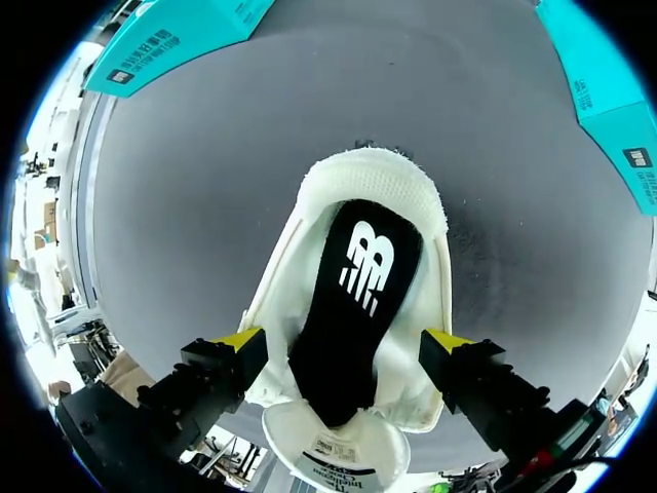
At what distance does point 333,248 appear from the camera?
13.4 cm

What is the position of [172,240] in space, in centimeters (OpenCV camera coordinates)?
(-20.8, -1.4, 20.0)

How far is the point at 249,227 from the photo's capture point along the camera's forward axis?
7.15 inches

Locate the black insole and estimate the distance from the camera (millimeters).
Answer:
(354,272), 134 millimeters

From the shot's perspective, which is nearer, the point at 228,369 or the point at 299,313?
the point at 228,369

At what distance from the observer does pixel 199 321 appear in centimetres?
21.7

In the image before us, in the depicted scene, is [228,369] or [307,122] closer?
[228,369]

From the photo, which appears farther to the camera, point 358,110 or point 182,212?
point 182,212

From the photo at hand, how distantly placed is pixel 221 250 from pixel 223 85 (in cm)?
18.5

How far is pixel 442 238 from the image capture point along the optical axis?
9.2cm

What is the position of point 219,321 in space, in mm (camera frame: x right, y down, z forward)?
(-145, 80, 210)

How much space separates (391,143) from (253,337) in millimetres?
162

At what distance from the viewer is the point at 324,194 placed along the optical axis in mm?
98

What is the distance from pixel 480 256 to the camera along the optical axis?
16.0 cm

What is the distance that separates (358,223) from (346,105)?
10.9 cm

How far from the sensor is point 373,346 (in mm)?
140

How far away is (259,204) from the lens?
0.176 m

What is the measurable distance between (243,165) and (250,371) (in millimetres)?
169
